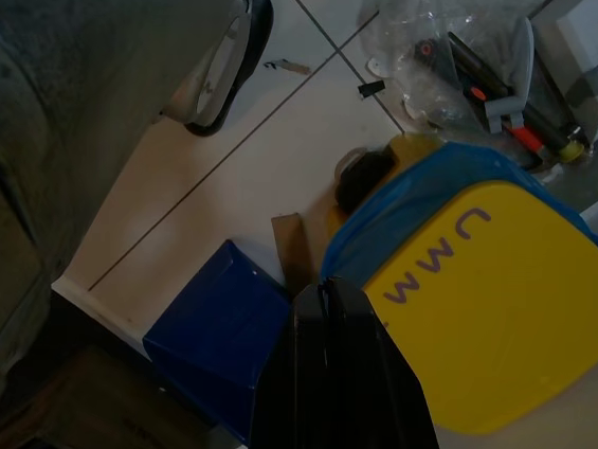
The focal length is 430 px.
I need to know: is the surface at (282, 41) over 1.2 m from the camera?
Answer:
No
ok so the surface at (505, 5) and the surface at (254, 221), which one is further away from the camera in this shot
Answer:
surface at (254, 221)
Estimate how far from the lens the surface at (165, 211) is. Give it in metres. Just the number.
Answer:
0.694
